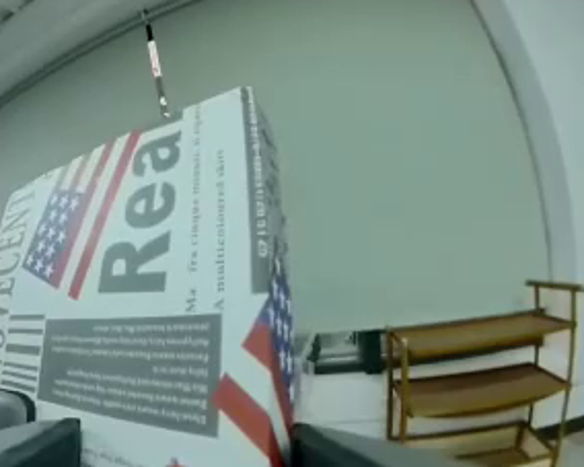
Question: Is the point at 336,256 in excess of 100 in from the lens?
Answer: No.

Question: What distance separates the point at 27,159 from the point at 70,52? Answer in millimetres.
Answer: About 776 mm.

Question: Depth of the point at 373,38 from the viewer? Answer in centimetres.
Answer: About 148.6 cm.

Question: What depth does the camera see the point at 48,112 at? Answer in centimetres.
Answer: About 157.0 cm.

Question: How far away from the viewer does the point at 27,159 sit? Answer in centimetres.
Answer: About 157.7 cm.

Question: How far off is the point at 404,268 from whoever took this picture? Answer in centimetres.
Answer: About 144.9 cm.

